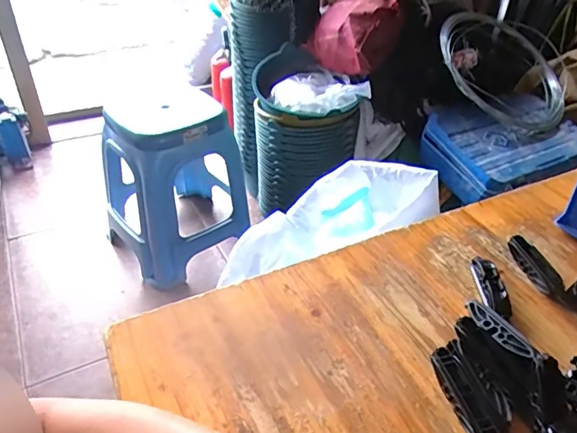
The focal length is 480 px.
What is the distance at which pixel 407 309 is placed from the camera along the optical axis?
17.35 inches

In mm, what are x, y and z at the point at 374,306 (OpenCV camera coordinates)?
(81, 84, 445)

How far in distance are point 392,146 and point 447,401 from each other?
1.163 m

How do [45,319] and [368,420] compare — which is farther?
[45,319]

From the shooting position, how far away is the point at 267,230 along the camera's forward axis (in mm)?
693

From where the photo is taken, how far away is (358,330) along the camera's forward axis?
0.421 meters

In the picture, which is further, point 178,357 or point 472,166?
point 472,166

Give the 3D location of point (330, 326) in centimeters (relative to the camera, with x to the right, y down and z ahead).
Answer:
(3.7, 9.8, 42.4)

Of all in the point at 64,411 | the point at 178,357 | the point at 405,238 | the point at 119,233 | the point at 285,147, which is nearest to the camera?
the point at 64,411

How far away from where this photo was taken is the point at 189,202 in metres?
2.001

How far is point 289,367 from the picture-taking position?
0.391 meters

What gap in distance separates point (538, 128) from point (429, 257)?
1.091m

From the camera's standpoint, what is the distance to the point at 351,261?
0.490 meters

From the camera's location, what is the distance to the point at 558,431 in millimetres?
316

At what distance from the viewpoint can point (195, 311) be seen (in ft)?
1.436

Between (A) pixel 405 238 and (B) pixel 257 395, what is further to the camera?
(A) pixel 405 238

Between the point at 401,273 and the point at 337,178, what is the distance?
0.298m

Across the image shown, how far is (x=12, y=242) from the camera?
1848 millimetres

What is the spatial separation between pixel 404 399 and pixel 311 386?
0.072m

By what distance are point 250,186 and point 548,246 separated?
55.06 inches

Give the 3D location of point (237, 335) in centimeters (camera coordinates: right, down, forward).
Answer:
(-4.4, 10.4, 41.8)

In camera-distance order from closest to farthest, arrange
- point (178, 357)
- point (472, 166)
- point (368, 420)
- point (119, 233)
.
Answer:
1. point (368, 420)
2. point (178, 357)
3. point (472, 166)
4. point (119, 233)

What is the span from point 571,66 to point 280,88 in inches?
42.28
